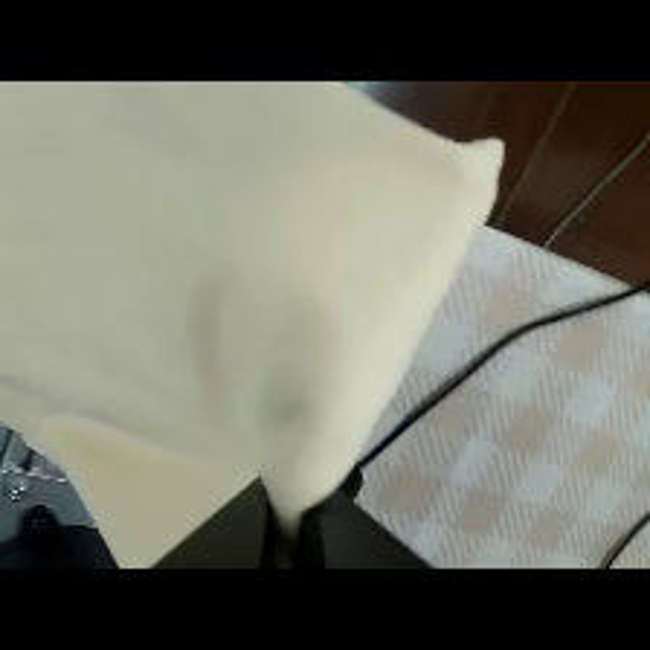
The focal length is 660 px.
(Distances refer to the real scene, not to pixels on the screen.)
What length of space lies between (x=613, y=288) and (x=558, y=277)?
0.052m

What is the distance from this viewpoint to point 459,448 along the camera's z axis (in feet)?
1.611

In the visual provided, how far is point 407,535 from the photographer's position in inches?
19.79

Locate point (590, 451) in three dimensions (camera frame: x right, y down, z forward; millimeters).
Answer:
(248, 72, 536)

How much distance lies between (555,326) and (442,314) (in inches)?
3.80

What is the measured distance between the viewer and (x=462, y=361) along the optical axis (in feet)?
1.527

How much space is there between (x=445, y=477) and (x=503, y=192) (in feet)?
0.681

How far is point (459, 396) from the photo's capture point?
47.4cm

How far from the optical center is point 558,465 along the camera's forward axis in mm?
530

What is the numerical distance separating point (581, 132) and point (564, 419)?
0.692ft

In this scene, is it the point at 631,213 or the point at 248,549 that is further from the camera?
the point at 631,213

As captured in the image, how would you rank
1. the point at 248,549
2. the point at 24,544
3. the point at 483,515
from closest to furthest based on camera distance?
the point at 248,549 < the point at 24,544 < the point at 483,515

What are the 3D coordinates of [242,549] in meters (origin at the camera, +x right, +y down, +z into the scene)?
(-0.008, 0.040, 0.140)

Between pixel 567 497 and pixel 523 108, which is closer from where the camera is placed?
pixel 523 108

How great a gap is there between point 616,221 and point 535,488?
0.212 meters

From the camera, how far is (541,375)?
0.492 meters

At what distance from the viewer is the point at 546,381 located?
0.496m

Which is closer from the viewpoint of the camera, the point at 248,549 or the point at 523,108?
the point at 248,549

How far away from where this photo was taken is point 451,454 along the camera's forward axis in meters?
0.490

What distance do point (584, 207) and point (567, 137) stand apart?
0.051 metres

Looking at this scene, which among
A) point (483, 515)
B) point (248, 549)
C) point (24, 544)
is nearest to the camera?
point (248, 549)

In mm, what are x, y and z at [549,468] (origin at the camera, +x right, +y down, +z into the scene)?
(212, 85, 528)

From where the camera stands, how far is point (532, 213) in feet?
1.453
